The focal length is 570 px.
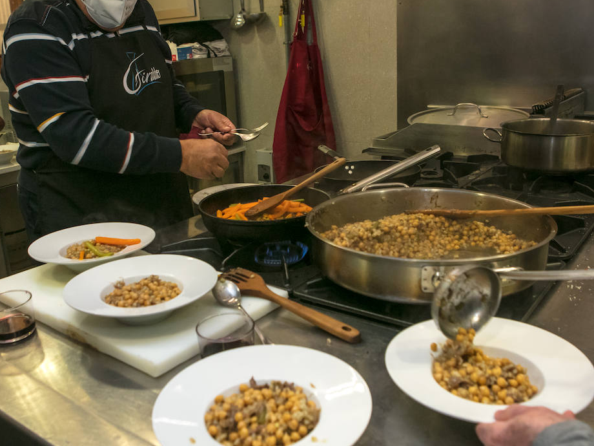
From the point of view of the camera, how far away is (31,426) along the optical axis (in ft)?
2.81

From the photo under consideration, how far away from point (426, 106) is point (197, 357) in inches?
104

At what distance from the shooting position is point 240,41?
159 inches

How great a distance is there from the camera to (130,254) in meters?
1.42

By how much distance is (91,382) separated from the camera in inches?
38.1

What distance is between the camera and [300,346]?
984 millimetres

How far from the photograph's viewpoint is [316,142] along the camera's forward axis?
377 centimetres

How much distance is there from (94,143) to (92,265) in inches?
18.9

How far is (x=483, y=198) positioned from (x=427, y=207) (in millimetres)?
140

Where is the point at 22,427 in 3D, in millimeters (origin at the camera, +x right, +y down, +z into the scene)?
(-412, 306, 855)

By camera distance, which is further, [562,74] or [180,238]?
[562,74]

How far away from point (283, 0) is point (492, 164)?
2.10 m

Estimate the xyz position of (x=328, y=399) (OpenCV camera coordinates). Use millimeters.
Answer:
(43, 244, 809)

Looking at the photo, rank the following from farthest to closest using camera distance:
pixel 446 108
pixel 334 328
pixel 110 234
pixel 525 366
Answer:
pixel 446 108 → pixel 110 234 → pixel 334 328 → pixel 525 366

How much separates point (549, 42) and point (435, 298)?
2.41 m

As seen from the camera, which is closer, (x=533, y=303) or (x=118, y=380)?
(x=118, y=380)

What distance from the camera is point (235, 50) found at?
4.09 m

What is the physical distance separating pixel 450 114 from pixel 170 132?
1359mm

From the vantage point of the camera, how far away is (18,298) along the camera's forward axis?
3.81 feet

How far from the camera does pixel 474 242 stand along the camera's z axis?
1325 millimetres

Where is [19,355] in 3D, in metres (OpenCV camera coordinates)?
(-0.52, 0.25, 1.06)

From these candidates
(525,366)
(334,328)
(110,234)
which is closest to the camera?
(525,366)

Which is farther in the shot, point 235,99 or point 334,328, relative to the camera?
point 235,99
